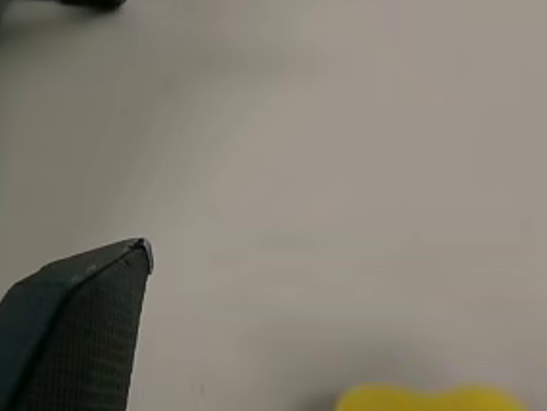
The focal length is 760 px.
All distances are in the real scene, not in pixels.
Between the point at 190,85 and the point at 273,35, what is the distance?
4.2 cm

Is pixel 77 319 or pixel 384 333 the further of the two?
pixel 384 333

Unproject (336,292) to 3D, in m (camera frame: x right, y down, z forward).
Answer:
(0.016, 0.022, 0.188)

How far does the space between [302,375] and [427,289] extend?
1.64 inches

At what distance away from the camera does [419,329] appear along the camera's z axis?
18.0 cm

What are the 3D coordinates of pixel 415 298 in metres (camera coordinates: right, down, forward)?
(0.036, 0.023, 0.188)

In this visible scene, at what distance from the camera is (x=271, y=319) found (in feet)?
0.59

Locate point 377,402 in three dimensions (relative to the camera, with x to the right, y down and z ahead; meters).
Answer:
(0.021, 0.040, 0.152)

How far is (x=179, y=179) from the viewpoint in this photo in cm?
21.0

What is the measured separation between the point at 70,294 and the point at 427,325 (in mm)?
120

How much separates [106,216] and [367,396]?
0.08 m

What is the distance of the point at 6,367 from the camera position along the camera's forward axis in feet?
0.22

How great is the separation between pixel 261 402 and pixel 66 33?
14.5cm

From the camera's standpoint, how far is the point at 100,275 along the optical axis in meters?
0.09

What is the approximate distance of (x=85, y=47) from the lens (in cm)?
24.6

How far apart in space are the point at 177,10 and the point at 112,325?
19.8 cm

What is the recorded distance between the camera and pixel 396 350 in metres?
0.18

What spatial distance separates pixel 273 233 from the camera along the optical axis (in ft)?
0.66

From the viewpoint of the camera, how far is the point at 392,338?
0.18m
